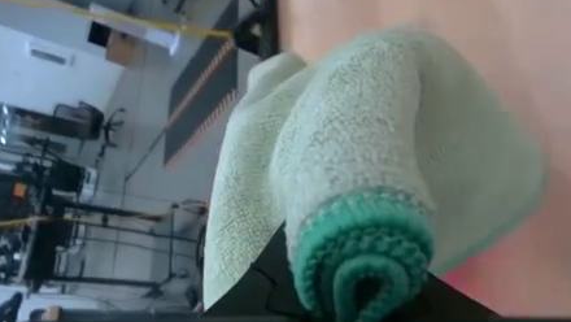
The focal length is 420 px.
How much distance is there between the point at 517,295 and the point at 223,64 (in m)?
3.101

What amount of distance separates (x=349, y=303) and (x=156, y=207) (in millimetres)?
3860

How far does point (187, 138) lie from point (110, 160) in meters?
2.413

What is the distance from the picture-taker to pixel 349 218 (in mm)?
64

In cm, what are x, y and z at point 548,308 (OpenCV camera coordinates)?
(13.2, 7.4, 21.0)

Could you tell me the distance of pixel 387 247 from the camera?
0.062m

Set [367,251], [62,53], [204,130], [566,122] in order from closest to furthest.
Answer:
[367,251] < [566,122] < [204,130] < [62,53]

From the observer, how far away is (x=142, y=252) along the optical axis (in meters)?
3.570

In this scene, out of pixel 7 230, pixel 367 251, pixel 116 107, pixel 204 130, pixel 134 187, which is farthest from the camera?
pixel 116 107

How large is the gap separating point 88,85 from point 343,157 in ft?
19.304

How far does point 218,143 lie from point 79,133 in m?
3.386

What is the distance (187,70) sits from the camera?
12.803 feet

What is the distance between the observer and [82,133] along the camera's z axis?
17.877ft

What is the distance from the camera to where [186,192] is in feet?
10.508

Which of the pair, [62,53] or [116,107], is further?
[116,107]

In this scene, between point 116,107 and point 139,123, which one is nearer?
point 139,123

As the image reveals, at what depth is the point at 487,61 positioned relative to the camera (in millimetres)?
273

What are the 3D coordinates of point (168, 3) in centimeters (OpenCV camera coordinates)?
(-132.8, -178.0, 472.4)

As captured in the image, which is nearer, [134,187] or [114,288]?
[114,288]

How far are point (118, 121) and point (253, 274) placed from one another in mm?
5821

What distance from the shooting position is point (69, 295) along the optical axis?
9.230ft

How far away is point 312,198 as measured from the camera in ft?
0.228

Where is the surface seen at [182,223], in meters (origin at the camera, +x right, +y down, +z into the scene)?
(-0.739, 0.450, 2.999)
